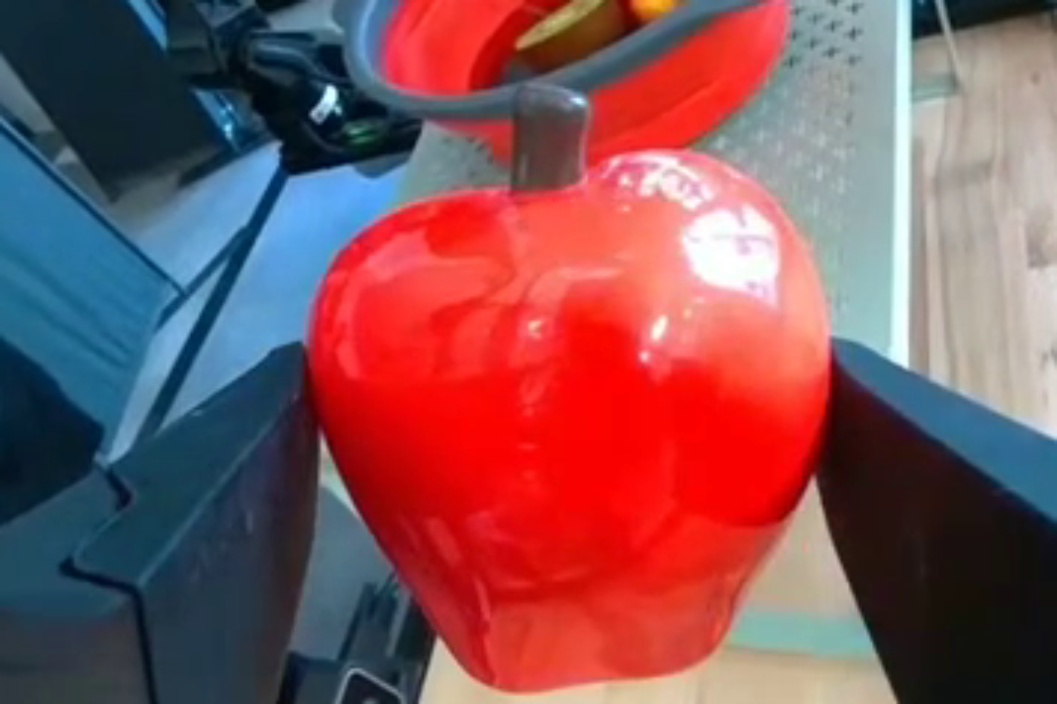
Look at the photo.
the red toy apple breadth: 5cm
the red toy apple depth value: 8cm
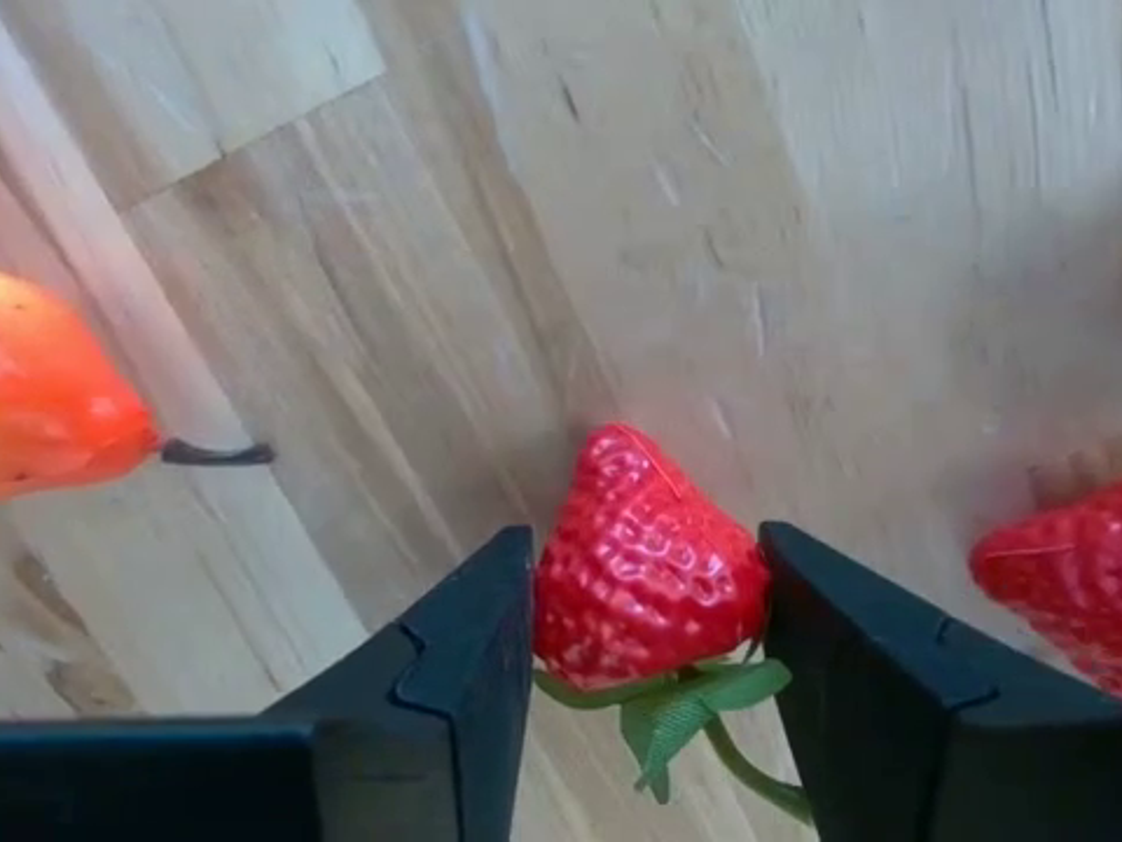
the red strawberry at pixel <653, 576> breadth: 3cm
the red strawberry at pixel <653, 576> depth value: 9cm
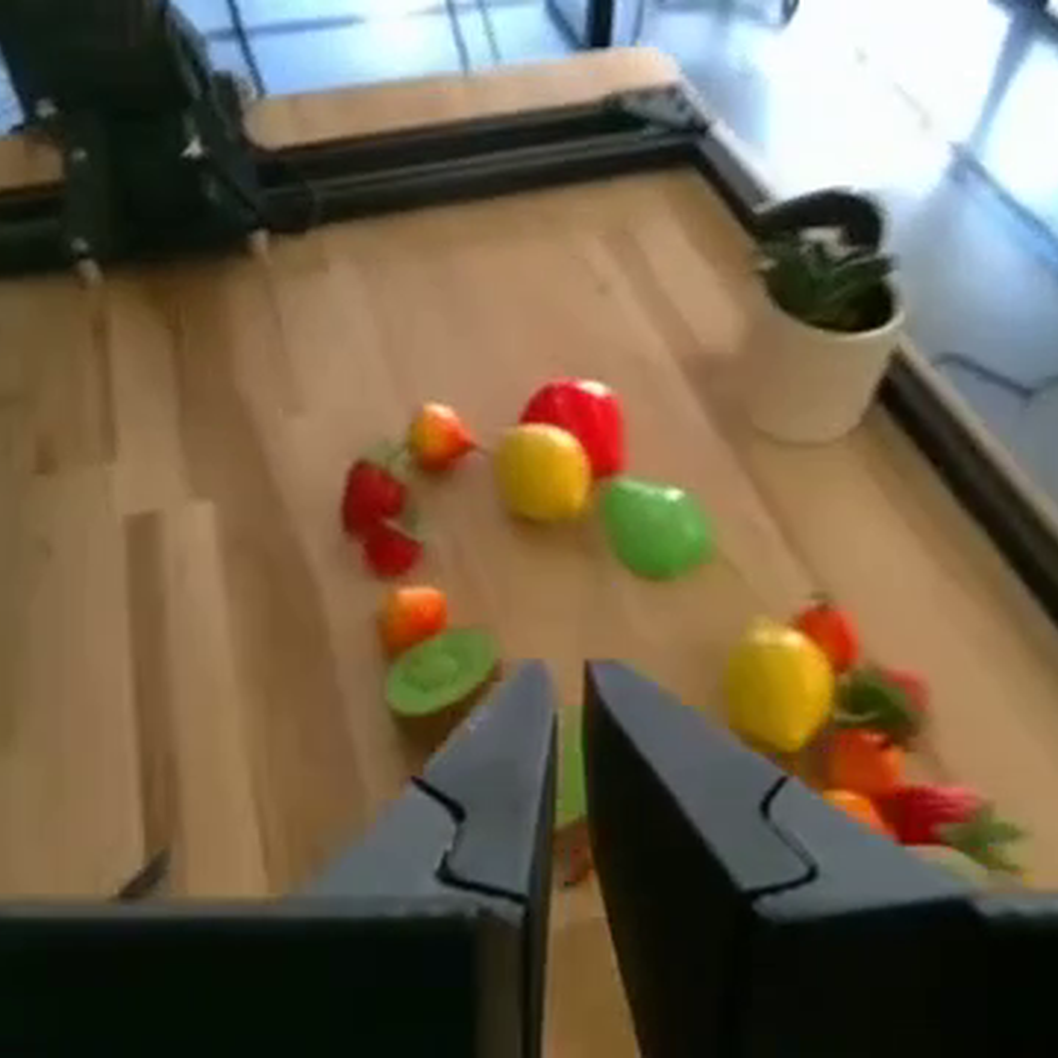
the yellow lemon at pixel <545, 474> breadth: 4cm
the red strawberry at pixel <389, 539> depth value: 45cm
